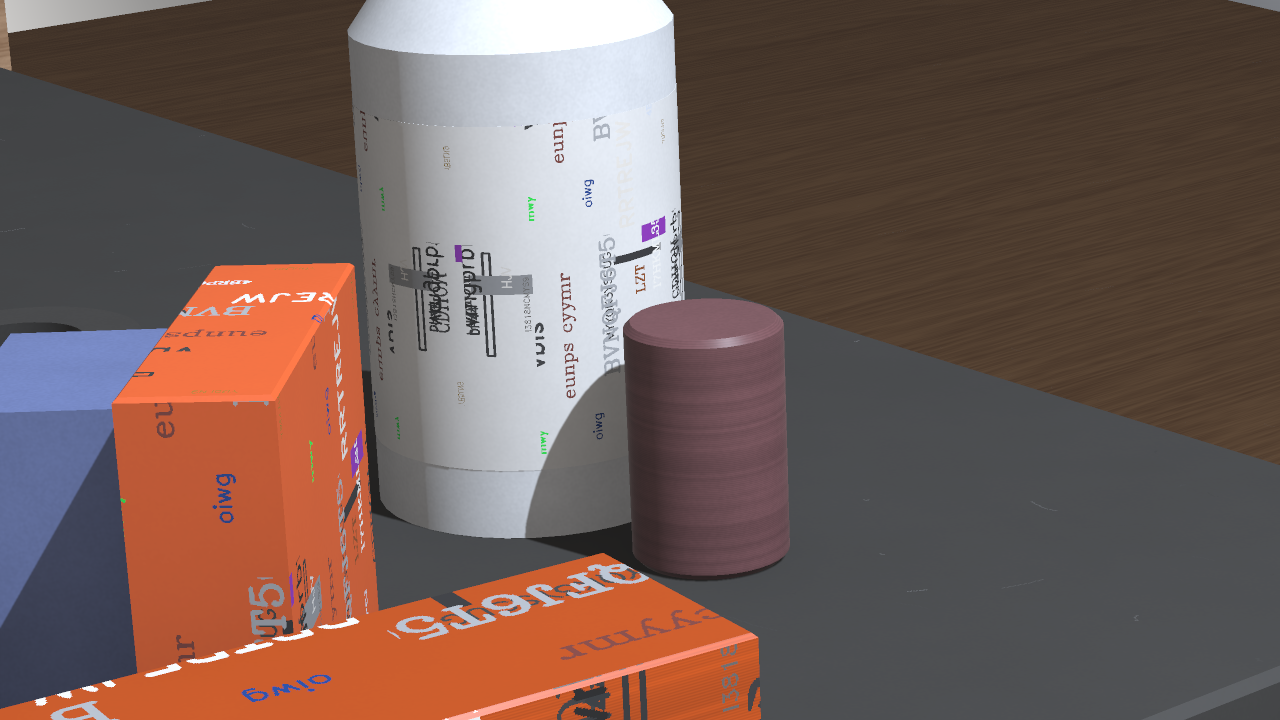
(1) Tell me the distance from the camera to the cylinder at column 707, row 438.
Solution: I'd say 601 millimetres.
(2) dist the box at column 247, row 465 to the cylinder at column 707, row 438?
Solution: That's roughly 133 millimetres.
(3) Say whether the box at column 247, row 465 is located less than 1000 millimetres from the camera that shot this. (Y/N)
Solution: Y
